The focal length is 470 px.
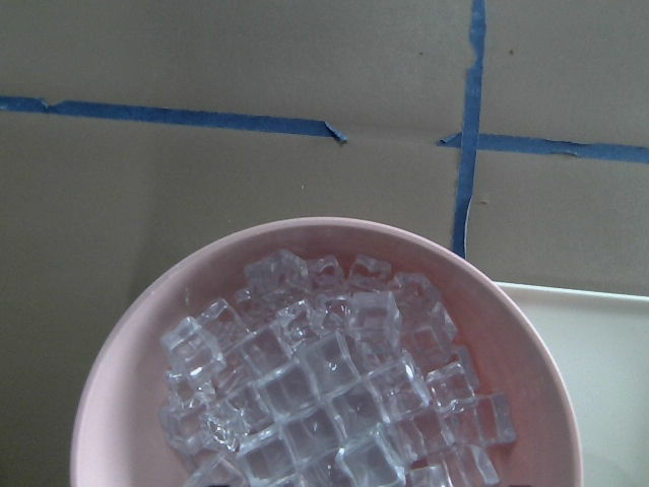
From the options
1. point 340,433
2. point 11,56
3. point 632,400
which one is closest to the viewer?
point 340,433

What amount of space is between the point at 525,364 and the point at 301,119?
191 millimetres

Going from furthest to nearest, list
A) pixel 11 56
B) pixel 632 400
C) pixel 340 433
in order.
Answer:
1. pixel 11 56
2. pixel 632 400
3. pixel 340 433

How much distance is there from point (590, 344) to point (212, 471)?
0.739 feet

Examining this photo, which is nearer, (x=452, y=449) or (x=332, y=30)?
(x=452, y=449)

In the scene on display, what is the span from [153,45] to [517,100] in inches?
9.18

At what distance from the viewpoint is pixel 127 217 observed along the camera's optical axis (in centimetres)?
29.8

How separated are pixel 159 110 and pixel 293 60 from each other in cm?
9.0

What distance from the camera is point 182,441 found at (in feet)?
0.775

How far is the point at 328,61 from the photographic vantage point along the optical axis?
0.297m

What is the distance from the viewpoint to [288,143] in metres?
0.296

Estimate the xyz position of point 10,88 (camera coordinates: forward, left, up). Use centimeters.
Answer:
(30.4, 20.4, 10.1)

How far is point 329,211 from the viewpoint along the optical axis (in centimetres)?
29.3

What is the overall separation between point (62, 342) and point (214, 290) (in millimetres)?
135

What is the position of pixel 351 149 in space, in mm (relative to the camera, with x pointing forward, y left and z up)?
(294, -17, 59)

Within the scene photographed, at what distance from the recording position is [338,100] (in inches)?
11.63

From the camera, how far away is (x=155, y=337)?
0.219 metres

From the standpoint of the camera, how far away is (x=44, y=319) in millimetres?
297

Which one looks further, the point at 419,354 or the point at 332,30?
the point at 332,30

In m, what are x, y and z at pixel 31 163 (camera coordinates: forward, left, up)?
(0.302, 0.188, 0.051)

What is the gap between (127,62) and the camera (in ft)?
0.991

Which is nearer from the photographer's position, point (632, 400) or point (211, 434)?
point (211, 434)

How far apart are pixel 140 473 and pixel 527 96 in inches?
11.85
